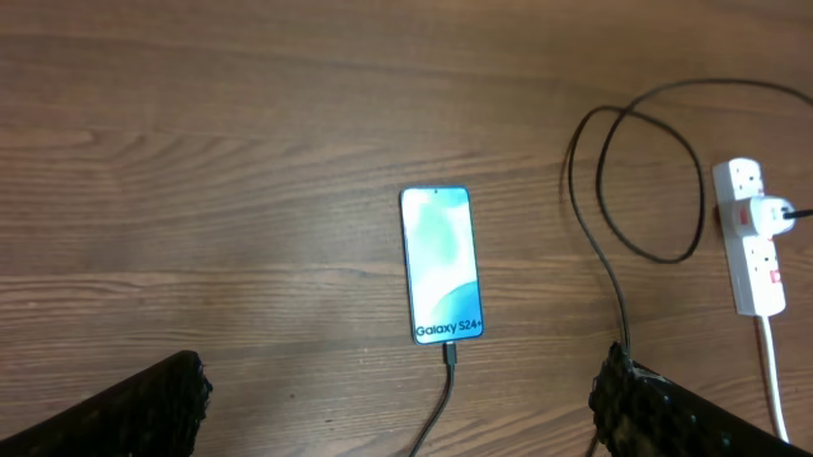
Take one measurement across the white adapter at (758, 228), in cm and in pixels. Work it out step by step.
Physical span ≈ 20.4 cm
Edge pixels: (747, 159), (772, 313)
Apparent span = √((772 - 747)² + (313 - 159)²) = 156 px
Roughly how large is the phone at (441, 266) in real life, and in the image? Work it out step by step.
Physical span ≈ 15.6 cm
Edge pixels: (434, 187), (449, 340)
Apparent span = √((449 - 434)² + (340 - 187)²) = 154 px
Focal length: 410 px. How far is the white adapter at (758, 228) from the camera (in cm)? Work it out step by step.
Distance = focal length · physical span / apparent span = 410 · 20.4 / 156 = 53.6 cm
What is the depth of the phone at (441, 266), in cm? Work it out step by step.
Distance = focal length · physical span / apparent span = 410 · 15.6 / 154 = 41.5 cm
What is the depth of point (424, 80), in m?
0.455
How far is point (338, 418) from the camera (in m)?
0.381
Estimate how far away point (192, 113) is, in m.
0.380
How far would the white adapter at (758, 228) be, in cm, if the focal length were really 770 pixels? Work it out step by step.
Distance = focal length · physical span / apparent span = 770 · 20.4 / 156 = 100.7 cm
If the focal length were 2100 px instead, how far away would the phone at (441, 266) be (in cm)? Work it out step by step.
Distance = focal length · physical span / apparent span = 2100 · 15.6 / 154 = 212.7 cm
